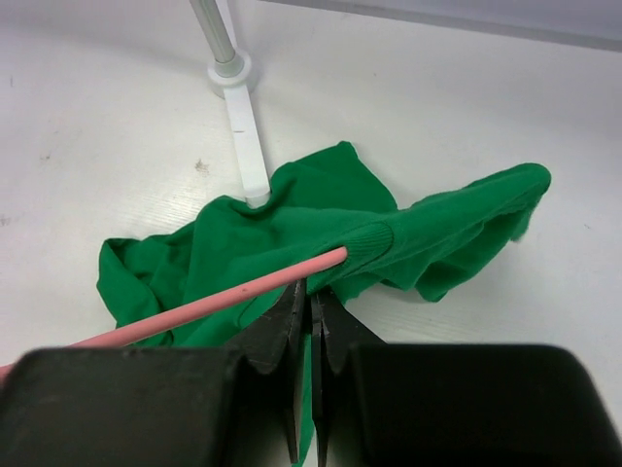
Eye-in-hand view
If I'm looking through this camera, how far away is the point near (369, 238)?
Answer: about 14.0 centimeters
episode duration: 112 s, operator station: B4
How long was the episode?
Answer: The episode lasted 112 s.
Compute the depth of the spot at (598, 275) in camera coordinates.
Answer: about 39.6 centimeters
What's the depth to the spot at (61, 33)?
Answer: about 52.5 centimeters
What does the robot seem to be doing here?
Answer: Handling or spreading out fabric
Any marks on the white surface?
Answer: A few small dark smudges
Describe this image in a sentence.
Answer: A black gripper and a pink rod are over a crumpled green cloth on a white surface, with a white jointed arm touching the cloth from above.
